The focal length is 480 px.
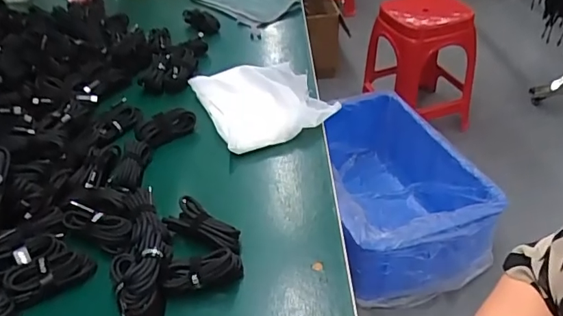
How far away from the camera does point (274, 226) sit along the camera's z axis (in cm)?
51.7

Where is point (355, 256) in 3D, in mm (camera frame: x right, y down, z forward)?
(175, 233, 1145)

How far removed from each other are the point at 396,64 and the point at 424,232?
1.080 m

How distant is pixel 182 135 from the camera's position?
641 mm

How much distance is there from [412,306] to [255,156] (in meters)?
0.866

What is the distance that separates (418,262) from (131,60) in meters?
0.798

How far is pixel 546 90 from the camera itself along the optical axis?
1.983m

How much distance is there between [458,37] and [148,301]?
1575 mm

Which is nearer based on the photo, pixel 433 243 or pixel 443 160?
pixel 433 243

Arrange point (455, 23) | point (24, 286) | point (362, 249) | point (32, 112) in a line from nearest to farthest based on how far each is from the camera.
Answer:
point (24, 286) < point (32, 112) < point (362, 249) < point (455, 23)

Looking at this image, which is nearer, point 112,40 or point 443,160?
point 112,40

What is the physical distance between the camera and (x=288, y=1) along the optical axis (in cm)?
98.7

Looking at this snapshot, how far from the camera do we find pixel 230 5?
0.986m

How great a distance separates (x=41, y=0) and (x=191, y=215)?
915 millimetres

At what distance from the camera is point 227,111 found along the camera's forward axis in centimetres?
65.2

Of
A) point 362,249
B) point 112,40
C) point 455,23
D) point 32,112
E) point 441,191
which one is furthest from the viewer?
point 455,23

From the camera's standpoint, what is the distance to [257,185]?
55.4 cm

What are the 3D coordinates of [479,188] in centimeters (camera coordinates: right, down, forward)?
(52.6, 8.1, 129.2)

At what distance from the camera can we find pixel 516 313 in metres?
0.360

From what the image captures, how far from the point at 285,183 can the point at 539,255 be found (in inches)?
10.54

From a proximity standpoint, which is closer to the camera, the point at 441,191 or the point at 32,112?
the point at 32,112

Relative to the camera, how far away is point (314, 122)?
618mm

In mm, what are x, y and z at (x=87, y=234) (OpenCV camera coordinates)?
(-199, 78, 491)
